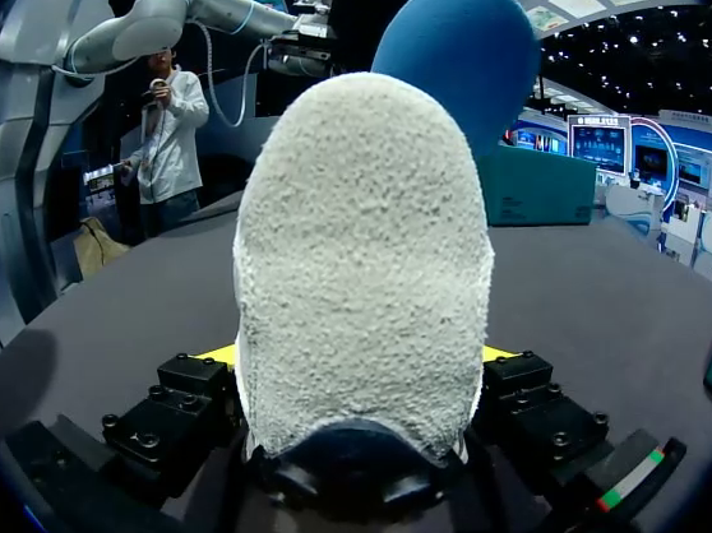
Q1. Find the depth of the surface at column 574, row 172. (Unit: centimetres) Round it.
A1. 38 centimetres

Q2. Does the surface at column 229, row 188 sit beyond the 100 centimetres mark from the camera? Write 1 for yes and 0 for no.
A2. 1

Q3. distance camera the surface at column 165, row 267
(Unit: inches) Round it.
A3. 11 inches

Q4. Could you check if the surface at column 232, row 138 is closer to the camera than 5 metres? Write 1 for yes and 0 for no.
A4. 1

